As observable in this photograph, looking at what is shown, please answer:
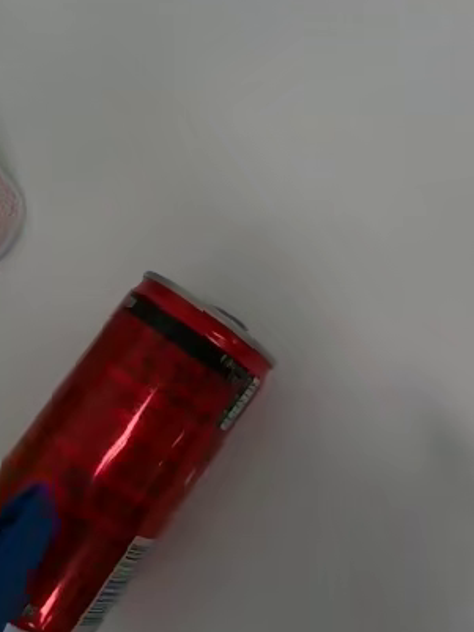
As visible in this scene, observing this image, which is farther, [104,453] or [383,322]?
[383,322]

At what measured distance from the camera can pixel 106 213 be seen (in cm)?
24.9

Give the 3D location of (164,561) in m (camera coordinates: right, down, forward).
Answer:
(-0.025, 0.084, 0.212)

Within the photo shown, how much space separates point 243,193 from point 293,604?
150 millimetres

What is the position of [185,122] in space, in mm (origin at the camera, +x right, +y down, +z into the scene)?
(-21, -79, 255)

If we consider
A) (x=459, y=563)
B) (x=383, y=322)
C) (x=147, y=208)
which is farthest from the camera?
(x=147, y=208)

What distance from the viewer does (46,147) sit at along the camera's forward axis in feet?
0.855

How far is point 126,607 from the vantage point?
21.0cm

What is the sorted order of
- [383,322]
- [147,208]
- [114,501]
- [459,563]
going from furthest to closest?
[147,208] > [383,322] > [459,563] > [114,501]

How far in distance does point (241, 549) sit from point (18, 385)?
10.2cm

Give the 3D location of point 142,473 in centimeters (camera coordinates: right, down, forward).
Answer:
(-2.6, 4.4, 17.4)

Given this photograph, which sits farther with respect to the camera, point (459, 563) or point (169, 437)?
point (459, 563)

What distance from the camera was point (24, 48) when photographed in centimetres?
27.5

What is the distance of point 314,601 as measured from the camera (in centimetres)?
20.2

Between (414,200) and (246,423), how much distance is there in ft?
0.346

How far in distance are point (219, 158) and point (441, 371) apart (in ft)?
0.392

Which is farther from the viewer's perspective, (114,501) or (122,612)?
(122,612)

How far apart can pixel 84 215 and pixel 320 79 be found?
0.363 feet

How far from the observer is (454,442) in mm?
209

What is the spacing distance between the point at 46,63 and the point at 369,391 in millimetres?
195

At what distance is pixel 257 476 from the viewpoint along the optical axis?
215mm

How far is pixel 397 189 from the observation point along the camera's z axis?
0.772ft

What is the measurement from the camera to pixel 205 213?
243 mm
